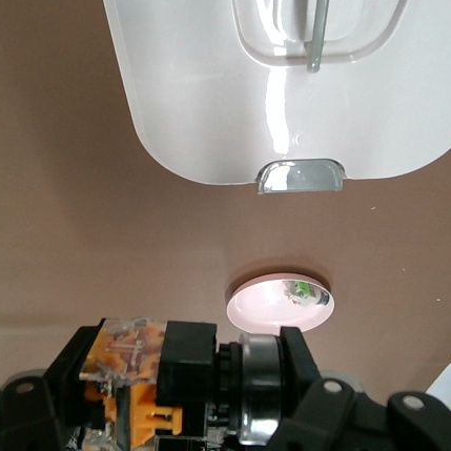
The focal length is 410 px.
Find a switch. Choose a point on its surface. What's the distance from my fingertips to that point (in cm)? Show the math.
Where the fingertips would meet: at (189, 357), depth ≈ 16.4 cm
Switch: at (176, 378), depth ≈ 12.1 cm
Forward = object depth - fingertip depth = 12.1 - 16.4 = -4.3 cm
Right of the fingertips ≈ -0.1 cm
Down from the fingertips ≈ -1.0 cm
Total distance = sqrt(forward^2 + right^2 + down^2) = sqrt((-4.3)^2 + (-0.1)^2 + (-1.0)^2) = 4.4 cm
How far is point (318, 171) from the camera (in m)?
0.294
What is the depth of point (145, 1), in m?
0.216
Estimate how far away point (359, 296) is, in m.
0.689
